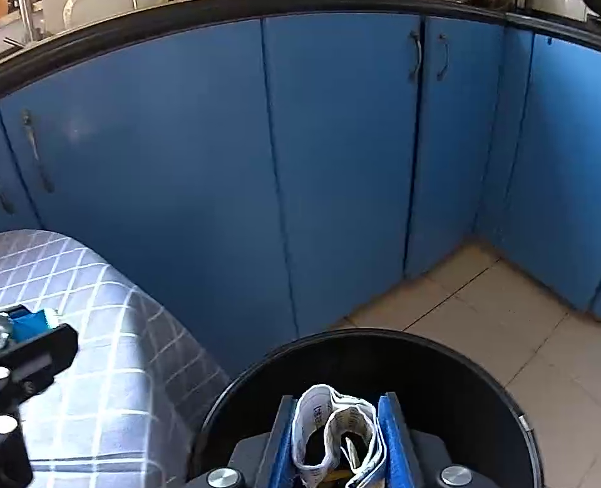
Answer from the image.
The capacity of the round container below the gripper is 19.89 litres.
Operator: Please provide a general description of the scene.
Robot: The view shows a room with cabinets beneath a dark countertop and a tiled floor. A gripper holds a crumpled, whitish item over a round, open container. A checked cloth is draped over a surface at the left.
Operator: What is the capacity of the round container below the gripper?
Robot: The capacity of the container is 19.89 litres.
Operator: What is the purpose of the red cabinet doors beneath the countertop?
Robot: The cabinet doors are blue, not red.
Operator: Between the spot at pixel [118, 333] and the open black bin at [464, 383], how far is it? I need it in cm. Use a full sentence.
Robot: The distance from the open black bin at [464, 383] to the spot at pixel [118, 333] is 23.4 centimeters.
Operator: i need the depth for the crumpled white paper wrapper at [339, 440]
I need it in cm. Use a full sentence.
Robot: Relative to the camera, the crumpled white paper wrapper at [339, 440] sits at a depth of 10.0 centimeters.
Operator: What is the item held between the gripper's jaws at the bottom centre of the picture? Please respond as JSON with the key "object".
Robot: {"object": "crumpled white wrapper-like item with printing"}
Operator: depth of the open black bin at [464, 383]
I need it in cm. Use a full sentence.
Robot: The range from the camera to the open black bin at [464, 383] is 24.5 centimeters.
